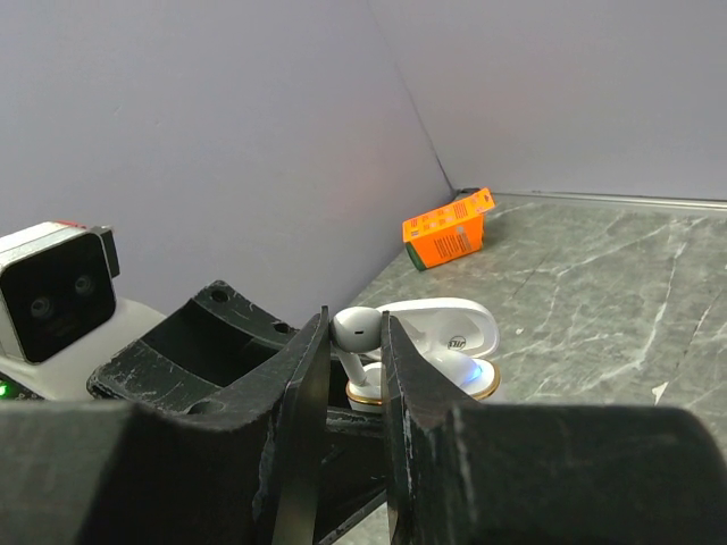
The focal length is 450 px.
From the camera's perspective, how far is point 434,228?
0.752 m

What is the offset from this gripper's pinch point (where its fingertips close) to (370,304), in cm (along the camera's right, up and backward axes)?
(0.4, -4.3, -63.9)

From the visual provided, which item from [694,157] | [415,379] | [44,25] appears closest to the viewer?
[415,379]

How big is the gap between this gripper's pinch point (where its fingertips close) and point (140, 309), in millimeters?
111

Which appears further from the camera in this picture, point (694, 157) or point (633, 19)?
point (694, 157)

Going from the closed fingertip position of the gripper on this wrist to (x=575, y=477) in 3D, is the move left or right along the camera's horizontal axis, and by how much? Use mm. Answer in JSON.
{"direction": "right", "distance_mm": 19}

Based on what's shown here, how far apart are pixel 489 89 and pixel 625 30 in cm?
22.8

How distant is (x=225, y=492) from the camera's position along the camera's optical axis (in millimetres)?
43

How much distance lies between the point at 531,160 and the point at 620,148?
0.518 ft

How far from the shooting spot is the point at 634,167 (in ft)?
2.223

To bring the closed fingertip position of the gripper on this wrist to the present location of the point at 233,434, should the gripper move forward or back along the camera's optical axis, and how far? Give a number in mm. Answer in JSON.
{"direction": "back", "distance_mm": 107}

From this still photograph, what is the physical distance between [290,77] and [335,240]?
0.937 ft

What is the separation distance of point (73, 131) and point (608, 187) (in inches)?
30.94

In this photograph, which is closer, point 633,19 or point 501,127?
point 633,19

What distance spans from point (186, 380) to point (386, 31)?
0.799 m

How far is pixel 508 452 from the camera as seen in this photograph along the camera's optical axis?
3.2 centimetres

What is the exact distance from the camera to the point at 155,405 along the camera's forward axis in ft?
0.484

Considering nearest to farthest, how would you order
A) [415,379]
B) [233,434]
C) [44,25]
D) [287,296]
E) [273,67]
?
[233,434], [415,379], [44,25], [273,67], [287,296]

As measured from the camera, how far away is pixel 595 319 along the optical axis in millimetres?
550

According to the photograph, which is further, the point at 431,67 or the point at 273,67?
the point at 431,67

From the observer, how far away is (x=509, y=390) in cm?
53.1

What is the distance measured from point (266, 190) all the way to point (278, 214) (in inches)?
1.78

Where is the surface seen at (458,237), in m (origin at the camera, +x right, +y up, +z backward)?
(0.146, 0.054, -0.752)

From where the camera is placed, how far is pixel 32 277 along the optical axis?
156 mm

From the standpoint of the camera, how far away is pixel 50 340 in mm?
165

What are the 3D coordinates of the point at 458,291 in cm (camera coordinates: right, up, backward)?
(13.8, -3.4, -71.2)

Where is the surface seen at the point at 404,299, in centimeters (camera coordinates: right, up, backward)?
(5.6, -4.9, -75.7)
